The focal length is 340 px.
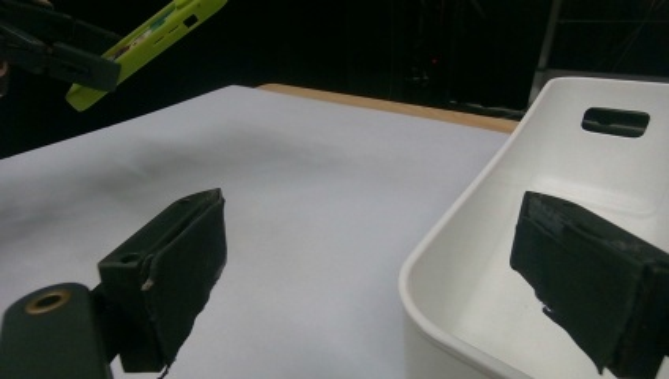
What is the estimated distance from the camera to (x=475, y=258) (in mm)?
189

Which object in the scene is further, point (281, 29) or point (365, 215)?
point (281, 29)

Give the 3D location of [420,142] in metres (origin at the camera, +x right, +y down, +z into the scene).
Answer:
(0.103, -0.054, 0.408)

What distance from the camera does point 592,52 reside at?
59.60 inches

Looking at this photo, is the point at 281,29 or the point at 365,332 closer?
the point at 365,332

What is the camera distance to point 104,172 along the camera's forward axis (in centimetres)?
39.9

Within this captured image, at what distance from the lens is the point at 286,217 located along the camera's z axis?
0.987 feet

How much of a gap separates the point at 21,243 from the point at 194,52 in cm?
114.8

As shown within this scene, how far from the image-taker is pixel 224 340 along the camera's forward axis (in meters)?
0.202

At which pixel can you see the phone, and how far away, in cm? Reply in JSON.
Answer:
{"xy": [150, 35], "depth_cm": 25.7}

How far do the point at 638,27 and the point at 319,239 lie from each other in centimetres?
188.7

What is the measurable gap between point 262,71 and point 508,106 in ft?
4.669

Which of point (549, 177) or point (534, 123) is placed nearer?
point (534, 123)

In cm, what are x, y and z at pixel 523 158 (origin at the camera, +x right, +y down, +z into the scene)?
(12.9, -2.0, 23.3)

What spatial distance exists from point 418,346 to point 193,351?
0.152 meters

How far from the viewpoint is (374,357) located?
186mm

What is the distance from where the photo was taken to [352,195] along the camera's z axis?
0.322 meters

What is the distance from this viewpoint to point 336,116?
1.653 ft
